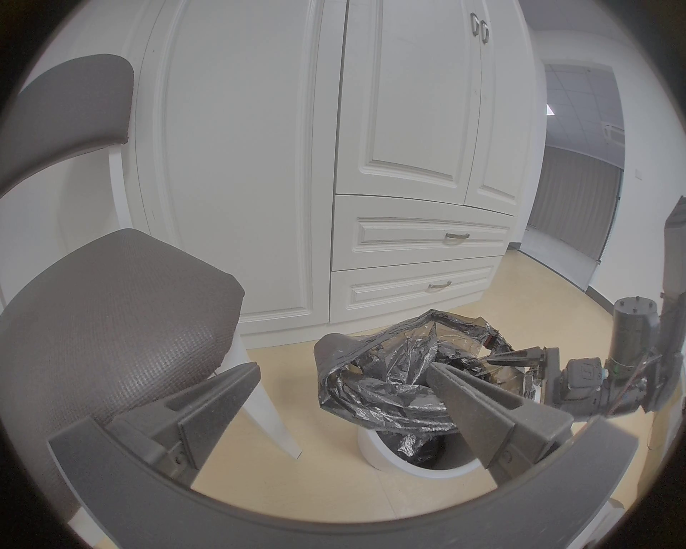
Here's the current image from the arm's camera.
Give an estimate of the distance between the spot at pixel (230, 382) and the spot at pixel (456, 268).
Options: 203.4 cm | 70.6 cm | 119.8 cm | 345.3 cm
70.6 cm
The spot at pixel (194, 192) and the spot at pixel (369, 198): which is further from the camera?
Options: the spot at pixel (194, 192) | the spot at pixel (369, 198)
the spot at pixel (369, 198)
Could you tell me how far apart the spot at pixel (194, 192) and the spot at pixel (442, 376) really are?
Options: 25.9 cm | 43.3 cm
43.3 cm
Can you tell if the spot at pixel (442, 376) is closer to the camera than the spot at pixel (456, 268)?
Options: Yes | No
Yes
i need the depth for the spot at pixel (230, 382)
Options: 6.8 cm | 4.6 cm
6.8 cm
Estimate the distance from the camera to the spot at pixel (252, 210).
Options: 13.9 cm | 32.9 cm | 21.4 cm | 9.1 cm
32.9 cm
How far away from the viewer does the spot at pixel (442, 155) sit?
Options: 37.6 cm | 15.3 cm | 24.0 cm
37.6 cm
